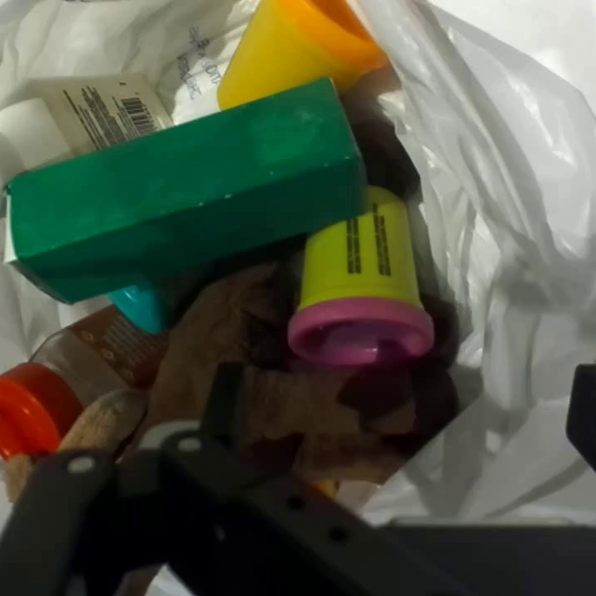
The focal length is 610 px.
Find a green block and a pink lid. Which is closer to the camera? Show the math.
Green block: pixel (185, 189), depth ≈ 18.8 cm
Pink lid: pixel (361, 333), depth ≈ 21.4 cm
Compare the depths: 18.8 < 21.4
Closer to the camera: green block
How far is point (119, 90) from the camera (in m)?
0.250
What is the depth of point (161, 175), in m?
0.190
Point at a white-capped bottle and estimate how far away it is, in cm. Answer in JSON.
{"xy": [36, 132], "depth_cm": 21.1}
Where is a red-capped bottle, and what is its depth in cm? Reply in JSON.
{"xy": [28, 406], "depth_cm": 22.0}
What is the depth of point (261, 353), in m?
0.227
